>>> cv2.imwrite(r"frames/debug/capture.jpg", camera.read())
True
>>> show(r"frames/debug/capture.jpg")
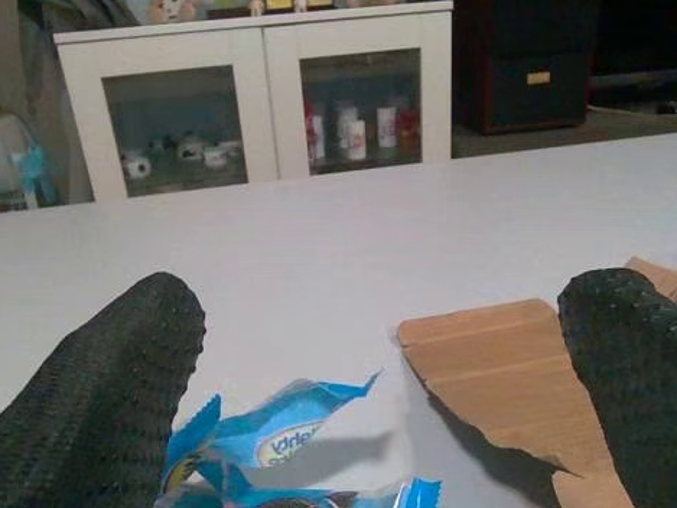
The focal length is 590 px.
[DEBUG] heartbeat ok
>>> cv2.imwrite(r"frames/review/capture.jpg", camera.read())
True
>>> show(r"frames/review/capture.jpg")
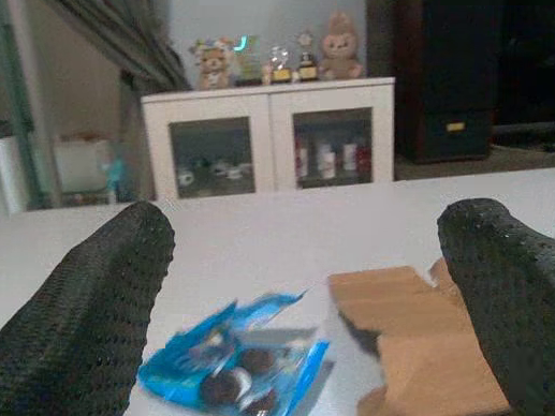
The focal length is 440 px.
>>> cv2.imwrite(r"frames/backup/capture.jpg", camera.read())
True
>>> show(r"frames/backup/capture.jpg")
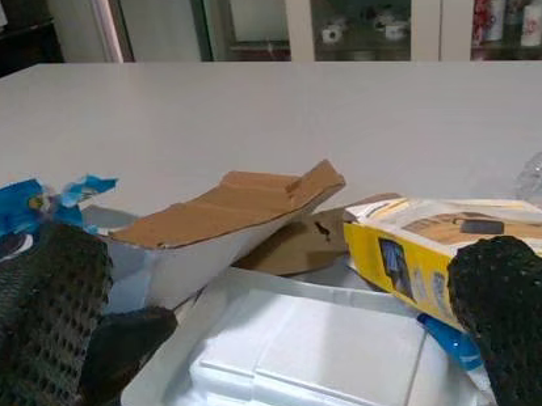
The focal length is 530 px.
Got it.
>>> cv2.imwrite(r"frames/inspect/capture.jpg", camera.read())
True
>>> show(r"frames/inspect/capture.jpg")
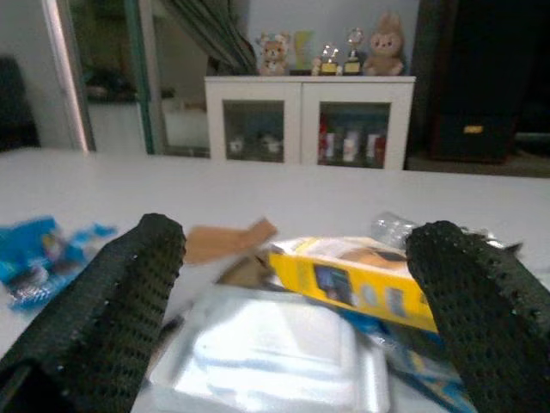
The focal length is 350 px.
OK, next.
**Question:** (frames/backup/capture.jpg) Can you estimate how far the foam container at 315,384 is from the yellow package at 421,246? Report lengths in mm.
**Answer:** Going straight from the yellow package at 421,246 to the foam container at 315,384 covers 70 millimeters.

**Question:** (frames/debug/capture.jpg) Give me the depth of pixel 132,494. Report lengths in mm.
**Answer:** Relative to the camera, pixel 132,494 sits at a depth of 73 millimeters.

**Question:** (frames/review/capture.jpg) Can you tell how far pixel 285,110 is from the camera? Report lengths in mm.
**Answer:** Along the camera's viewing axis, pixel 285,110 is 1226 millimeters out.

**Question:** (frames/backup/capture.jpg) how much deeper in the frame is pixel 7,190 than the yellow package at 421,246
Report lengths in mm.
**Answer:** Compared with the yellow package at 421,246, pixel 7,190 is farther from the lens by 186 millimeters.

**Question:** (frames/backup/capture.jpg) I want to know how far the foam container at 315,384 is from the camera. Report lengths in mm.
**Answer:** The foam container at 315,384 has a depth from the camera of 214 millimeters.

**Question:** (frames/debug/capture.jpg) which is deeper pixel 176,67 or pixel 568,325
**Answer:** Comparing pixel 176,67 with pixel 568,325, the object at greater depth is pixel 176,67.

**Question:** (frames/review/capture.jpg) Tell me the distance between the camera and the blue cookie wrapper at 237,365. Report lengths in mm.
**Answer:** The blue cookie wrapper at 237,365 lies at roughly 317 millimeters from the camera.

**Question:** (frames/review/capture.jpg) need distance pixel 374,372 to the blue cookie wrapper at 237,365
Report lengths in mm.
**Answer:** As the crow flies, pixel 374,372 to the blue cookie wrapper at 237,365 is 100 millimeters.

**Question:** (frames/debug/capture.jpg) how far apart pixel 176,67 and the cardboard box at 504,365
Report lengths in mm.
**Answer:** The distance from pixel 176,67 to the cardboard box at 504,365 is 925 millimeters.

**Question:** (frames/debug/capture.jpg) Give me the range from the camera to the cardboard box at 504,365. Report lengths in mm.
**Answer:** The distance from the camera to the cardboard box at 504,365 is 288 millimeters.

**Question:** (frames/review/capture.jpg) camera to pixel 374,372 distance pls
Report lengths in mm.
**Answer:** Along the camera's viewing axis, pixel 374,372 is 324 millimeters out.

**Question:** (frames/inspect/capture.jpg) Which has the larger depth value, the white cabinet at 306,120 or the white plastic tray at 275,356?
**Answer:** For the white cabinet at 306,120 versus the white plastic tray at 275,356, the deeper object is the white cabinet.

